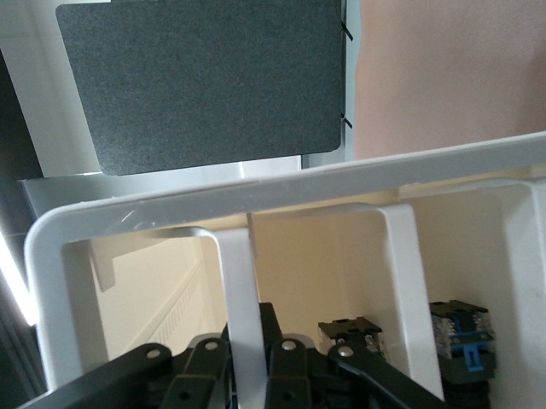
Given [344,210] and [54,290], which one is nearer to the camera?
[54,290]

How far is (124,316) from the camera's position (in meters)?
0.164

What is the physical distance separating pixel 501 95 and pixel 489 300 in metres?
0.180

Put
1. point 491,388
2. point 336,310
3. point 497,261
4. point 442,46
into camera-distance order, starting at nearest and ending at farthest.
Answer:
point 497,261
point 491,388
point 336,310
point 442,46

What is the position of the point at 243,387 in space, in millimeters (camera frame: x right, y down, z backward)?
(-12, 67, -122)

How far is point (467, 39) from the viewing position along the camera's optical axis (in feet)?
0.983

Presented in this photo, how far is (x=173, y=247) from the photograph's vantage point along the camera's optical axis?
309mm

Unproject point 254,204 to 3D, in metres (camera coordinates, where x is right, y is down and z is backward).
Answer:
(-0.008, -0.001, -0.121)

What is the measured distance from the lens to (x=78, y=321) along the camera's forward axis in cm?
11.7

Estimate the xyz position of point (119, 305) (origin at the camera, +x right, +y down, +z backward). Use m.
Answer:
(-0.075, 0.047, -0.158)

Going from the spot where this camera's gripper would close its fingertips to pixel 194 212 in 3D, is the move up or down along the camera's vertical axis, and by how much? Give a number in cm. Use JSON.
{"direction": "up", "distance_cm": 6.1}

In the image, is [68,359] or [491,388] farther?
[491,388]

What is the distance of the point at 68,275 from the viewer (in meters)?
0.115

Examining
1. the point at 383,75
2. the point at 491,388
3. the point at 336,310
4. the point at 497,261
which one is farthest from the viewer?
the point at 383,75

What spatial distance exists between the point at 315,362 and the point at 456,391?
0.132 metres

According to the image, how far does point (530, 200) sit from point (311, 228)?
148mm

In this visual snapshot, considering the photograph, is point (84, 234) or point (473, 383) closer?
point (84, 234)

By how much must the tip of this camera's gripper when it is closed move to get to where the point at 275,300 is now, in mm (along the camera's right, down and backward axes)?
(10, 13, -104)

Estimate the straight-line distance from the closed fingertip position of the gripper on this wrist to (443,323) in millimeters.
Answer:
113

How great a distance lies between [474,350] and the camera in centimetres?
18.8

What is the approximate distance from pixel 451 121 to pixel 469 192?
0.188 meters

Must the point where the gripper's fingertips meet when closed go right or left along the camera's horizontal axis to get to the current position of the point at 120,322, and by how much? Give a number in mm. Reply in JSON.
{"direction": "left", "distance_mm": 63}

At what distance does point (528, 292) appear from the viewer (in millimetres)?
156

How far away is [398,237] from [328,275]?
0.136 metres

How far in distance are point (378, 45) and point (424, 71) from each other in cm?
12.8

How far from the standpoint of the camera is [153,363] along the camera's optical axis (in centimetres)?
10.7

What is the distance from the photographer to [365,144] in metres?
0.554
